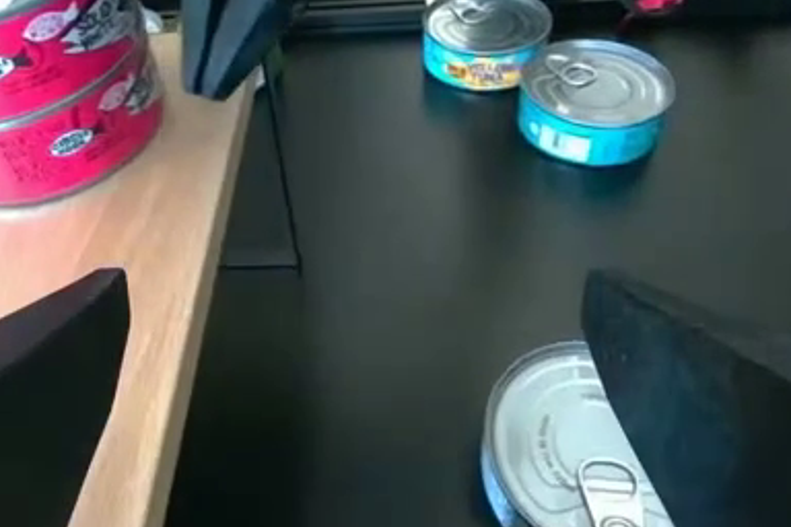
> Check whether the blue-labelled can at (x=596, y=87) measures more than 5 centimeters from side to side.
Yes.
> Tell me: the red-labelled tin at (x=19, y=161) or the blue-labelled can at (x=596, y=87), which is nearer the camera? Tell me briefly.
The red-labelled tin is closer to the camera.
